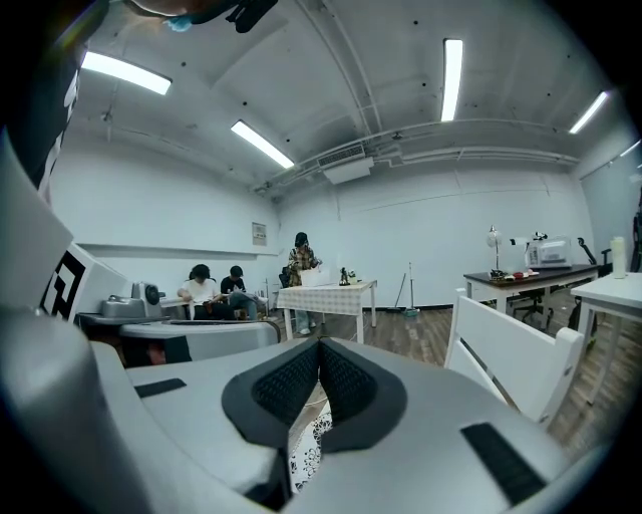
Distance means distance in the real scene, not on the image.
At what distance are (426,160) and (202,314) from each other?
4.36m

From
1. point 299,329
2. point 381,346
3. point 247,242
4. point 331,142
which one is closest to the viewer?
point 381,346

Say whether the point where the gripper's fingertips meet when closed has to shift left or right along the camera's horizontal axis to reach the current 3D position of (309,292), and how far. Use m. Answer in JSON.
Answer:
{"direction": "left", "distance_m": 0.182}

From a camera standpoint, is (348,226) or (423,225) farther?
(348,226)

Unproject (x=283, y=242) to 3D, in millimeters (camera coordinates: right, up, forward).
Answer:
(-1200, 519, 4132)

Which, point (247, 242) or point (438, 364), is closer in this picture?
point (438, 364)

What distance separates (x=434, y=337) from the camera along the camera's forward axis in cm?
160.3

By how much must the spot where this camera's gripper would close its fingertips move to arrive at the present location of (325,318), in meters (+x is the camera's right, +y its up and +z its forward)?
(-0.013, -1.125, 2.893)

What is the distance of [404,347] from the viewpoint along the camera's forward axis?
1.54 metres

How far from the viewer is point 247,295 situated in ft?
7.73

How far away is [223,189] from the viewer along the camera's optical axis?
2693mm

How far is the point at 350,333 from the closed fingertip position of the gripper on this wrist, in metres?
2.34

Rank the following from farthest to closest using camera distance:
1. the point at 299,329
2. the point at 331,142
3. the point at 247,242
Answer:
1. the point at 247,242
2. the point at 331,142
3. the point at 299,329

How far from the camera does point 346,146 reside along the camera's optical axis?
2417 mm

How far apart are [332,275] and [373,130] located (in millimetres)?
2988

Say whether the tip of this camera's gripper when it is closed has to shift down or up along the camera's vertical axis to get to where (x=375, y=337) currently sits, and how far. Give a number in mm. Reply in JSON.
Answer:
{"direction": "down", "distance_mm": 1014}

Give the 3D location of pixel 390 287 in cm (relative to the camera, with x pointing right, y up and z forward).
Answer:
(134.9, -55.8, 303.9)

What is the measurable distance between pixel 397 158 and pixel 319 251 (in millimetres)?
2681

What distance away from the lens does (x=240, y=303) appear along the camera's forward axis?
7.776 ft

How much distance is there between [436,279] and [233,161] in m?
4.73

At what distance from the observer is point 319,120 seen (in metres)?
2.13

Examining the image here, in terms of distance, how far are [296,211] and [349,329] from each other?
10.431 feet

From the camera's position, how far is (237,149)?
2.27 m

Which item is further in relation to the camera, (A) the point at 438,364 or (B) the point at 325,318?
(B) the point at 325,318

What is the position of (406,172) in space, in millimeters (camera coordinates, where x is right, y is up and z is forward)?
(1743, 1934, 2811)

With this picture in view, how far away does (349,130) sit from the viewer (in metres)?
2.39

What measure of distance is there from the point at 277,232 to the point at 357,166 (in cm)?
267.8
